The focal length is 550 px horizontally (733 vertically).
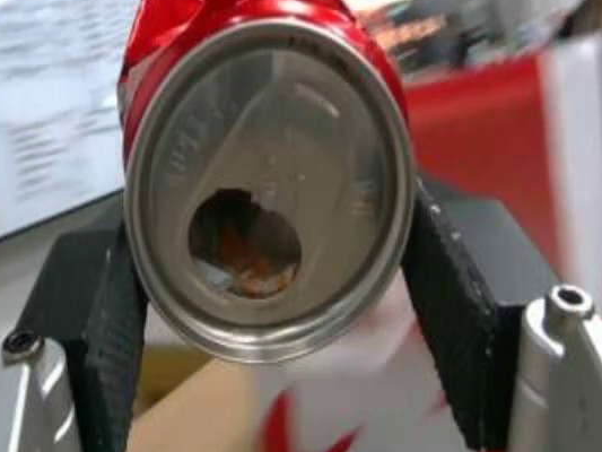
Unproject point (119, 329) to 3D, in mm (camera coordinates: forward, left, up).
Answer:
(92, 31, -13)

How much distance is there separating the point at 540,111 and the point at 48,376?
1.072 feet

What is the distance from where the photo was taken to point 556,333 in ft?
0.262

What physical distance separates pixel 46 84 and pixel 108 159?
447 mm

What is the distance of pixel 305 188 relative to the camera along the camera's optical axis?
3.85 inches

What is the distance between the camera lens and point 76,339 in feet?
0.254

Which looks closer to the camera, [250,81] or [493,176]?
[250,81]

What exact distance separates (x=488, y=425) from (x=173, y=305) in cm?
5.3

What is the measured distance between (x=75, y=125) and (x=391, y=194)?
9.163 ft

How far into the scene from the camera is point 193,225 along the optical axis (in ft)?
0.321

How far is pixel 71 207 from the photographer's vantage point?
261.0 cm

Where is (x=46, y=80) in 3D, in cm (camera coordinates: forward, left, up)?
(248.8, 122.5, 52.1)

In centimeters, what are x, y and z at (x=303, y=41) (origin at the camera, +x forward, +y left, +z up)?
(9.1, 0.0, 2.3)

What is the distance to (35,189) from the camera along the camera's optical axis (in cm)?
244.8

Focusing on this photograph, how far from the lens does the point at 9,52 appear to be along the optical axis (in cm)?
233.4

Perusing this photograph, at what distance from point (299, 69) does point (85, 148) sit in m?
2.817

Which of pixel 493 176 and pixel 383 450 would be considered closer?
pixel 493 176

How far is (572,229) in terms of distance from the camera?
36.1 cm

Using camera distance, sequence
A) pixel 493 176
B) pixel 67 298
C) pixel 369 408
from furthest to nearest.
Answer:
pixel 369 408
pixel 493 176
pixel 67 298

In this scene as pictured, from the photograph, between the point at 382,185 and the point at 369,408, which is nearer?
the point at 382,185

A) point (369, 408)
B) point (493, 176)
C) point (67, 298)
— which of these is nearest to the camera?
point (67, 298)

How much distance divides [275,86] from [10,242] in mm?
2820

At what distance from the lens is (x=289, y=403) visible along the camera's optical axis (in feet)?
1.715
